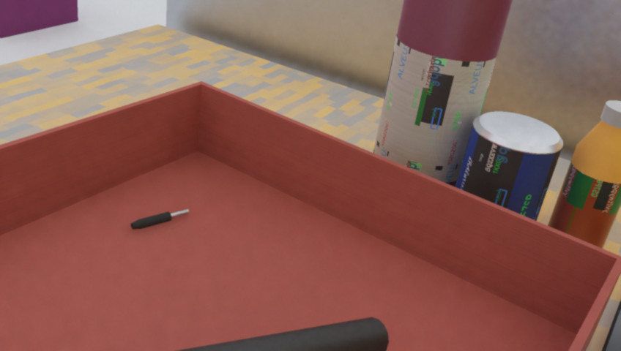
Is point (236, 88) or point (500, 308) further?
point (236, 88)

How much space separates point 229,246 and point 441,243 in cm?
17.0

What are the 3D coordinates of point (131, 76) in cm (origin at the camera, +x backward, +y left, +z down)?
(-82.3, 22.2, -12.3)

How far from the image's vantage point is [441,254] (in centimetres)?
54.0

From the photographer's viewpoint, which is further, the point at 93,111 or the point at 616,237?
the point at 93,111

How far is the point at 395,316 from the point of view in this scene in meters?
0.48

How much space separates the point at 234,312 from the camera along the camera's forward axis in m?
0.47

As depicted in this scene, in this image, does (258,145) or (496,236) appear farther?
(258,145)

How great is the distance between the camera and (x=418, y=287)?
20.41 inches

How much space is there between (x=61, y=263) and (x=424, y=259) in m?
0.28

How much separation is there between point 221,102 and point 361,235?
0.605 ft

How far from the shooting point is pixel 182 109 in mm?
625

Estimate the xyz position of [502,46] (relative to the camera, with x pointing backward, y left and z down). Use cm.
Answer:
(-79.8, -23.1, -15.5)

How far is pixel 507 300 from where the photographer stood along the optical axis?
519 mm

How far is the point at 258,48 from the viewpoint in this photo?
0.98 meters

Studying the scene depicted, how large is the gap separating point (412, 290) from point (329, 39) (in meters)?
0.49

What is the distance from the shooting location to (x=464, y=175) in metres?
0.56
